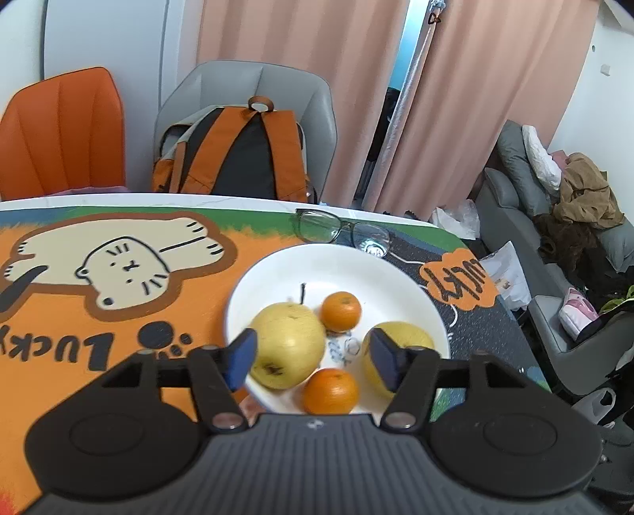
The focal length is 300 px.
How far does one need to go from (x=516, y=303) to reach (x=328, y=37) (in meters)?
1.591

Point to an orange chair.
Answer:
(60, 135)

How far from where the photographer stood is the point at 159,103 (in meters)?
0.762

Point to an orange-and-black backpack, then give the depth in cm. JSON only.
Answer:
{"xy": [238, 159], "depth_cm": 59.3}

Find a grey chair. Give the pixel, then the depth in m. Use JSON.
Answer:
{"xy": [277, 87], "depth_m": 0.660}

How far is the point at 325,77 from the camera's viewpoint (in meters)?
1.214

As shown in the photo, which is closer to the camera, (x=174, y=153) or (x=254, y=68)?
(x=174, y=153)

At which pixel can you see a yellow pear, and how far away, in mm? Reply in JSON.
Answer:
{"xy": [287, 345], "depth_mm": 198}

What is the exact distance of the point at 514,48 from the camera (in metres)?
1.077

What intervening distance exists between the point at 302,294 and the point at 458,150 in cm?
172.7

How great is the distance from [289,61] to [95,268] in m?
1.285

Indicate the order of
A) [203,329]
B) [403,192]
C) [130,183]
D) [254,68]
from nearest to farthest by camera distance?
[203,329]
[254,68]
[130,183]
[403,192]

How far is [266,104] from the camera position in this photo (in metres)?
0.598

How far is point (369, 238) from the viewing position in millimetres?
408

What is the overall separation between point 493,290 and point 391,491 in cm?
44.9

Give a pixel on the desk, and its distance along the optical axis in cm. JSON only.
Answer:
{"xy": [99, 199], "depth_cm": 35.9}

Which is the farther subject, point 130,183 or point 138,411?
point 130,183

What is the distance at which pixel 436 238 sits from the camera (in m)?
0.465

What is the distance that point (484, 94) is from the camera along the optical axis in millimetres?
1311

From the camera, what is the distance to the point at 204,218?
376mm

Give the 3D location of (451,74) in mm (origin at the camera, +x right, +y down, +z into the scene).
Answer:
(732, -1012, 1208)

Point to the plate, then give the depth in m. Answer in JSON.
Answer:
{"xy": [396, 273], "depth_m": 0.314}

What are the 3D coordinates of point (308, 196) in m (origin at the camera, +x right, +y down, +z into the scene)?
(-0.013, -0.152, 0.655)
